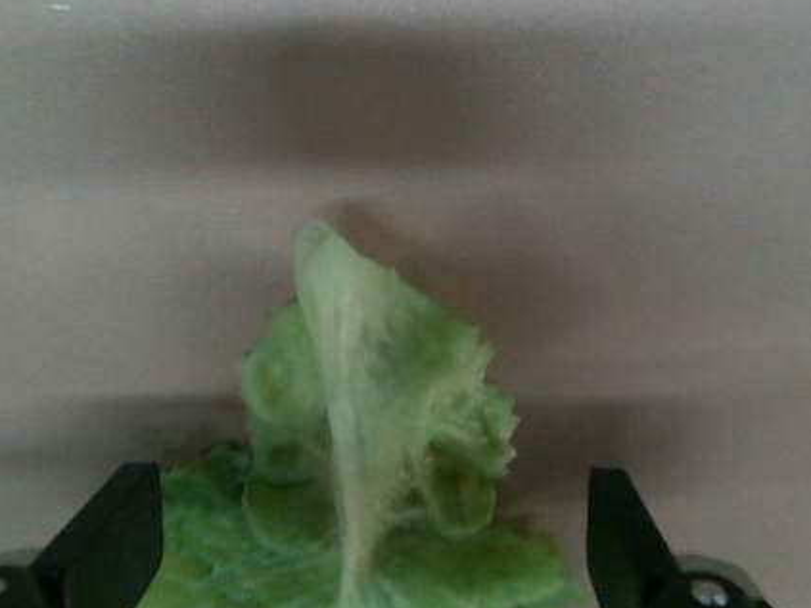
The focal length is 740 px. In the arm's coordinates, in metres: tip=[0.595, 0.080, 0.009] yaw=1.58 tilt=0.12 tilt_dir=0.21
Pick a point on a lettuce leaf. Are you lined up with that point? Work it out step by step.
Lettuce leaf: at (334, 549)
Going straight down, the gripper lands at: (381, 488)
Offset right in the picture ≈ -0.010 m
Offset up in the picture ≈ -0.013 m
Picture right, in the arm's axes = (cos(yaw), sin(yaw)) = (cos(1.58), sin(1.58)) = (-0.009, 1.000)
Picture up, in the arm's axes = (-sin(yaw), cos(yaw)) = (-1.000, -0.009)
Move = offset right × picture right + offset up × picture up = -0.010 × (-0.009, 1.000) + (-0.013) × (-1.000, -0.009) = (0.013, -0.010) m
Target = tip + move = (0.595, 0.080) + (0.013, -0.010) = (0.608, 0.070) m
Length of the move = √(0.013² + (-0.010)²) = 0.016 m
Lined up (within 0.02 m)? 0.016 < 0.02, so yes
